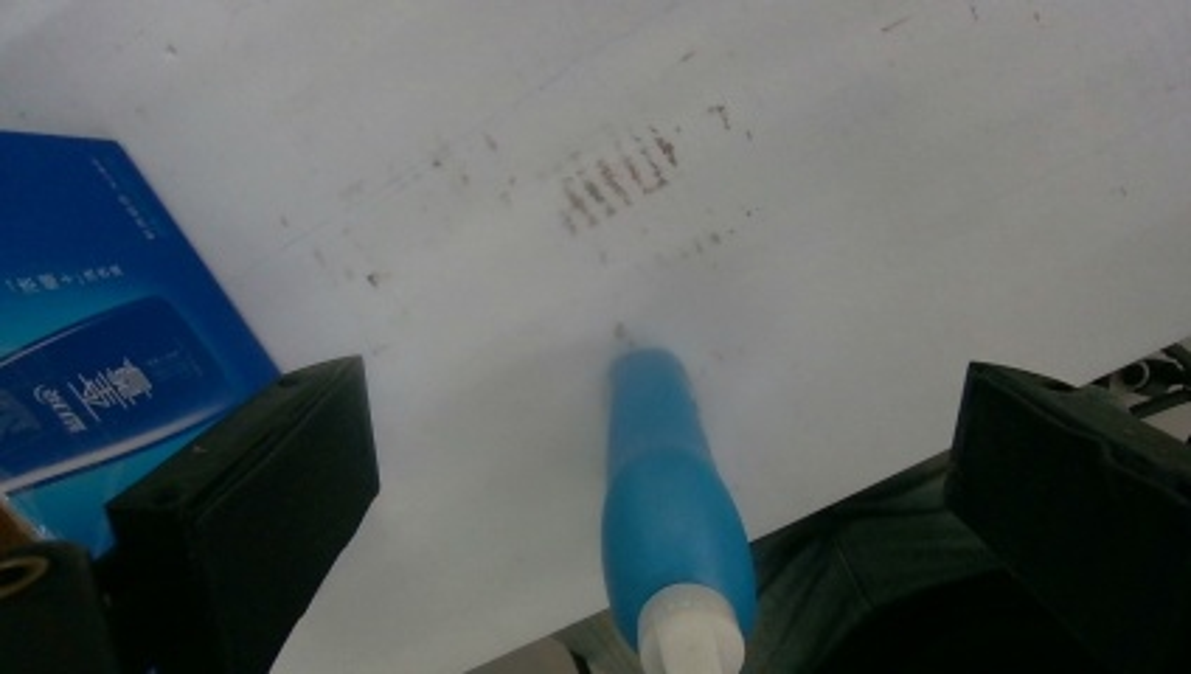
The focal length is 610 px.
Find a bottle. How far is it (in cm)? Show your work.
Location: (681, 582)
Opposite edges: (606, 517), (735, 507)
Apparent size = sqrt((735 - 606)**2 + (517 - 507)**2) = 129 px
Real size ~ 4.6 cm
Distance from the camera = focal length * real size / apparent size = 610 * 4.6 / 129 = 21.8 cm
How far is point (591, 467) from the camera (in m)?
0.377
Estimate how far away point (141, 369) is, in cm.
27.3
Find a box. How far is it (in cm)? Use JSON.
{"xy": [133, 358], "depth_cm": 27.1}
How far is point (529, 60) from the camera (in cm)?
31.7
